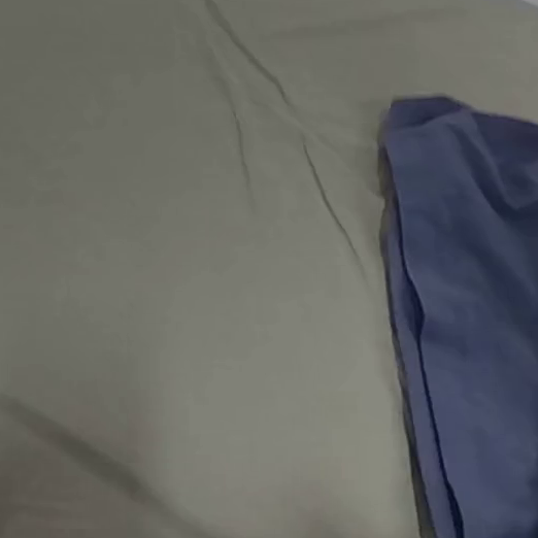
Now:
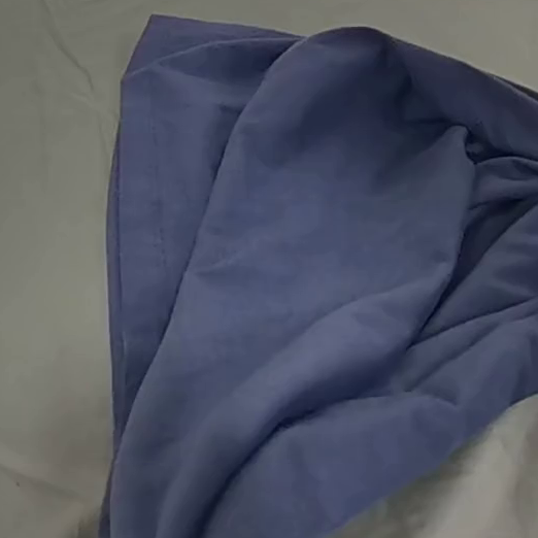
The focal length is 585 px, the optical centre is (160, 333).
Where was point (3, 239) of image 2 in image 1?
[210, 256]
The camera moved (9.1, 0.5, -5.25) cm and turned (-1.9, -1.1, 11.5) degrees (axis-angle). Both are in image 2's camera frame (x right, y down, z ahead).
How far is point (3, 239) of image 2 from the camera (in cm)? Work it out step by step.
Same point in image 1: (210, 256)
Lens distortion: small
Without the rotation = (210, 256) rotated by (1.9, 1.1, -11.5) degrees = (203, 227)
Parallax in x = 203 − 3 = 200 px
Pixels from centre = 203 − 160 = 43 px
Depth = (focal length × move right − pixels from centre × move ahead) ÷ parallax = (585 × 9.1 − 43 × (-5.25)) ÷ 200 = (5323.5 − (-225.75)) ÷ 200 = 5549.25 ÷ 200 = 27.7 cm
